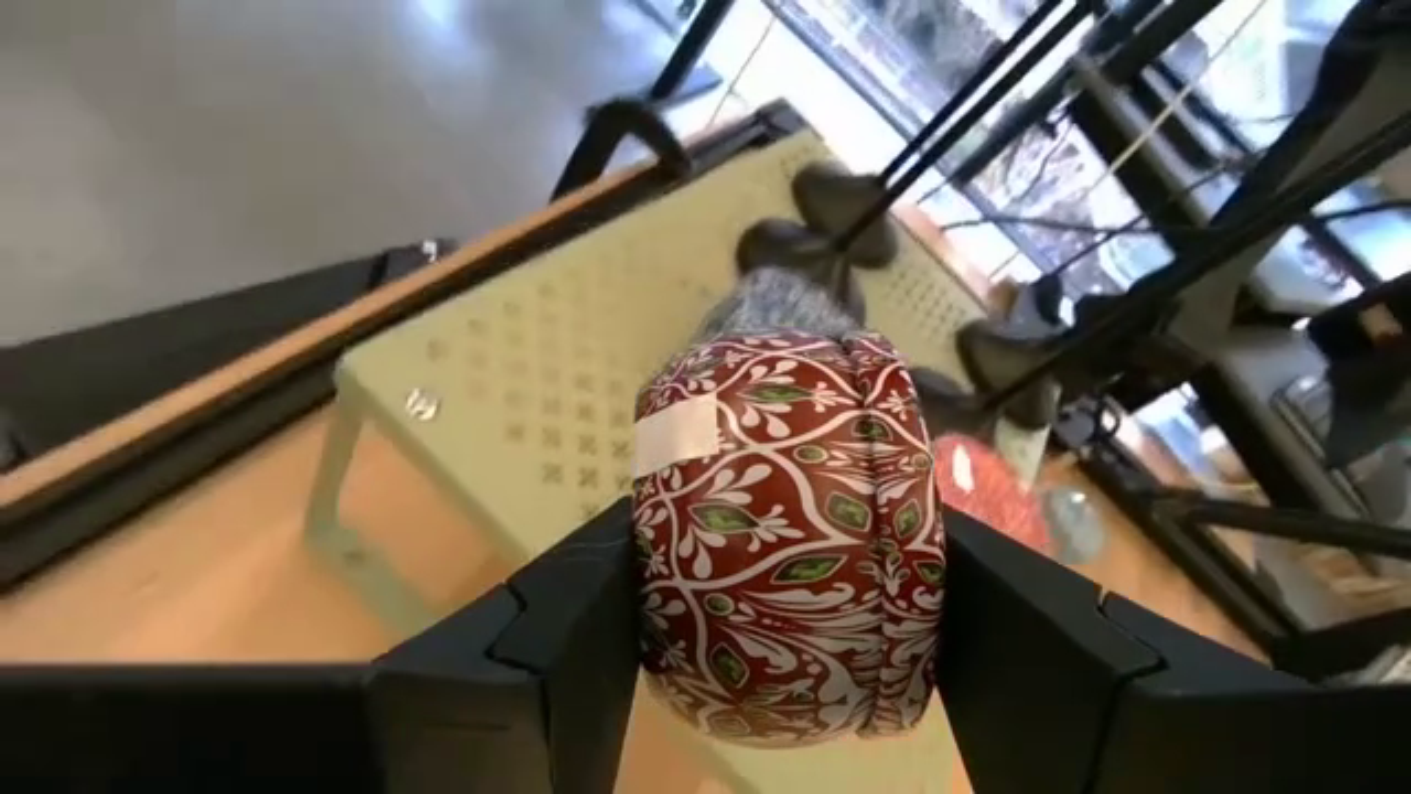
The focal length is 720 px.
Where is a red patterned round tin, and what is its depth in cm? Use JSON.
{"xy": [781, 530], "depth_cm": 8.4}
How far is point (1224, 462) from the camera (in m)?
0.916
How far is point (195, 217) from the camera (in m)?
1.237
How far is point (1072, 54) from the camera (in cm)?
108.4
